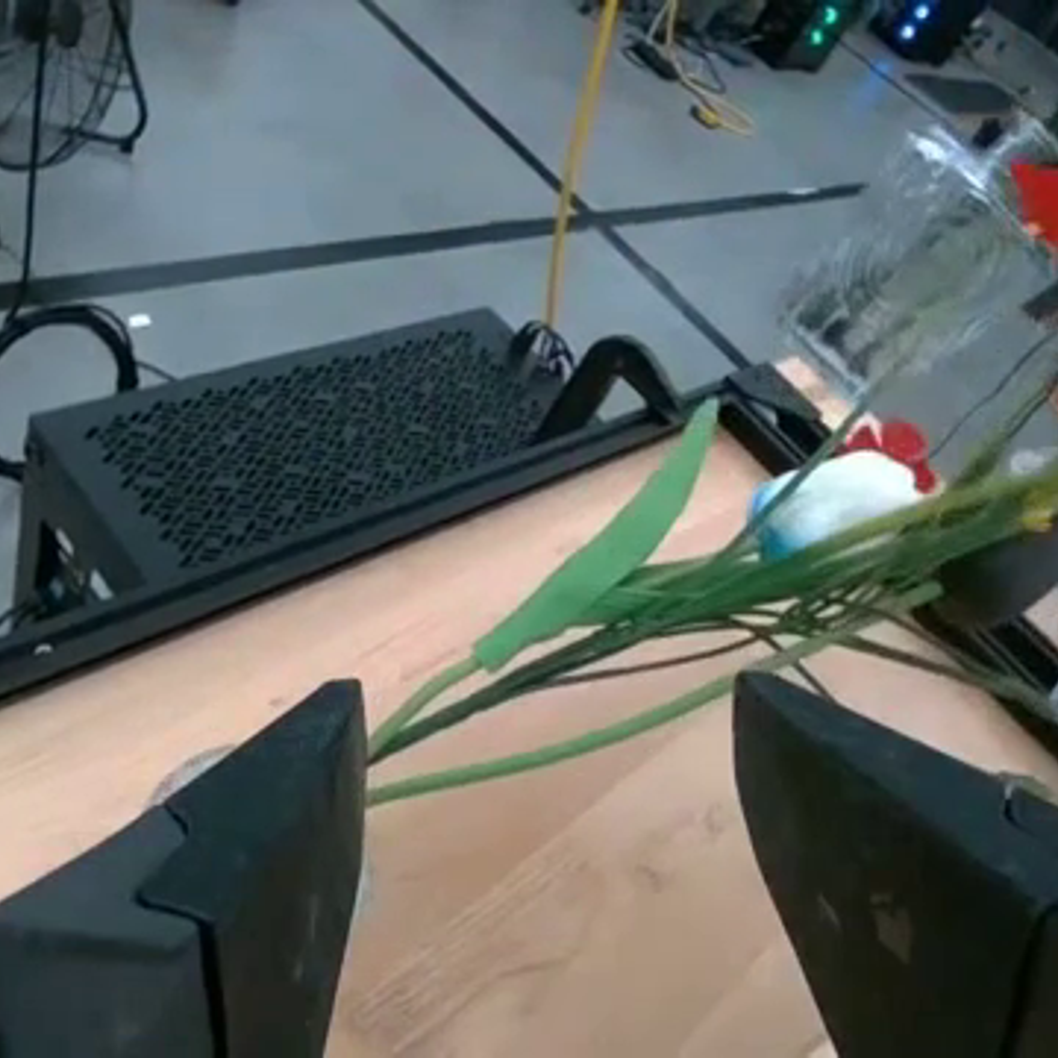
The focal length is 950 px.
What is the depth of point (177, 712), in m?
0.38
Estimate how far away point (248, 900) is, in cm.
6.5
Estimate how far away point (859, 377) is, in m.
0.34
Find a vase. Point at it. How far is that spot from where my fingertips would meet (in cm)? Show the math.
Where the fingertips would meet: pixel (542, 704), depth ≈ 11.0 cm
Vase: pixel (933, 265), depth ≈ 30.9 cm
Forward = object depth - fingertip depth = 30.9 - 11.0 = 19.9 cm
Right of the fingertips ≈ 14.6 cm
Down from the fingertips ≈ -10.8 cm
Distance = √(forward² + right² + down²) = √(19.9² + 14.6² + (-10.8)²) = 26.9 cm
